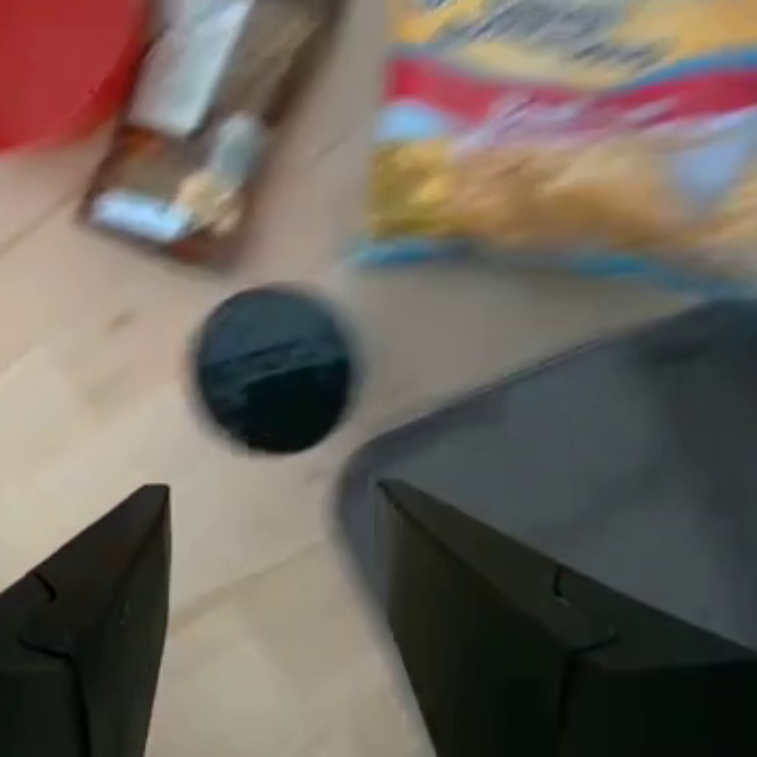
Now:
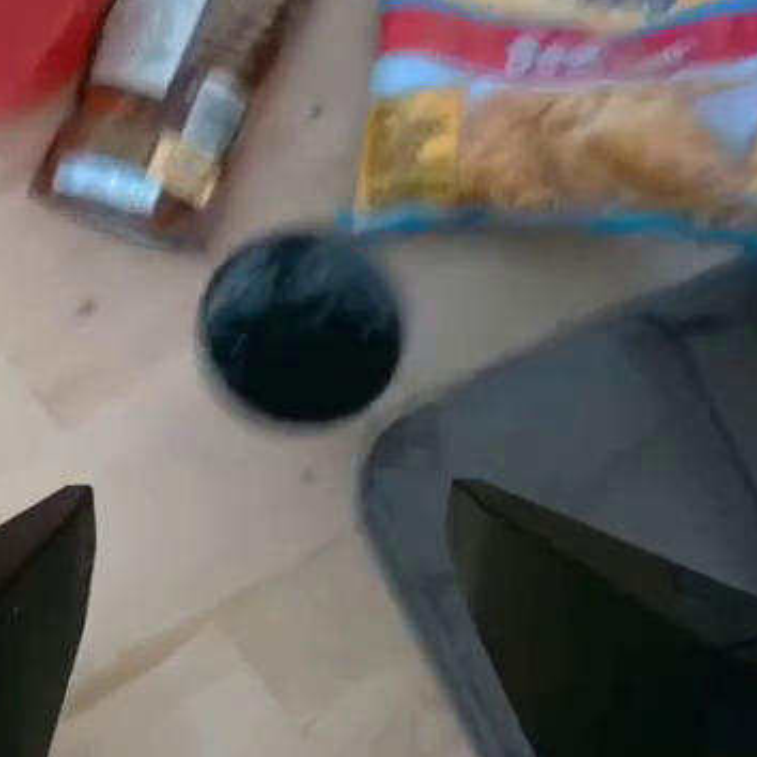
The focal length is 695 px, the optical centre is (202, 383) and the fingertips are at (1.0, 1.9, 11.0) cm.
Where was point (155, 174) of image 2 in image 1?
[179, 208]
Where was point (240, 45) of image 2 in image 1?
[258, 91]
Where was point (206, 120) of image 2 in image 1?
[227, 159]
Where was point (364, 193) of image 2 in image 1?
[370, 225]
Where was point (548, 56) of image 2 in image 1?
[532, 111]
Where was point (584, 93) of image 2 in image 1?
[562, 147]
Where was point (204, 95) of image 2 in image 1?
[225, 136]
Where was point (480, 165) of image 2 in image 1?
[469, 207]
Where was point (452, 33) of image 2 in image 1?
[447, 87]
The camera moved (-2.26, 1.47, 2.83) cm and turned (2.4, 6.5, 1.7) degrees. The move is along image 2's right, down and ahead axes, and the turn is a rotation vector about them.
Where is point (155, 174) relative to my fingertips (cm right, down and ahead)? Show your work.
In image 1: (179, 208)
Lens distortion: small
Corrected for the turn = (179, 208) rotated by (-2.4, -6.5, -1.7) degrees = (95, 239)
Disparity in y = 239 - 174 = 65 px
Pixels from centre = 239 - 383 = -144 px
Depth = (focal length × move down - pixels from centre × move ahead) / disparity = (695 × 1.47 - (-144) × 2.83) / 65 = (1021.65 - (-407.52)) / 65 = 1429.17 / 65 = 22.0 cm
Right of the camera = (x - centre x) × depth / focal length = (155 - 202) × 22.0 / 695 = -1.5 cm
Down from the camera = (y - centre y) × depth / focal length = (174 - 383) × 22.0 / 695 = -6.6 cm
From the fingertips = (right, down, depth) - fingertips = (-1.5, -6.6, 22.0) - (1.0, 1.9, 11.0) = (-2.5, -8.5, 11.0) cm
Would the fingertips close on that exact spot? no
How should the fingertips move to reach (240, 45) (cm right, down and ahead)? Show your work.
In image 1: (258, 91)
Lens distortion: small
Corrected for the turn = (258, 91) rotated by (-2.4, -6.5, -1.7) degrees = (171, 125)
Disparity in y = 125 - 45 = 80 px
Pixels from centre = 125 - 383 = -258 px
Depth = (focal length × move down - pixels from centre × move ahead) / disparity = (695 × 1.47 - (-258) × 2.83) / 80 = (1021.65 - (-730.14)) / 80 = 1751.79 / 80 = 21.9 cm
Right of the camera = (x - centre x) × depth / focal length = (240 - 202) × 21.9 / 695 = 1.2 cm
Down from the camera = (y - centre y) × depth / focal length = (45 - 383) × 21.9 / 695 = -10.7 cm
From the fingertips = (right, down, depth) - fingertips = (1.2, -10.7, 21.9) - (1.0, 1.9, 11.0) = (0.2, -12.6, 10.9) cm
Would the fingertips close on that exact spot? no
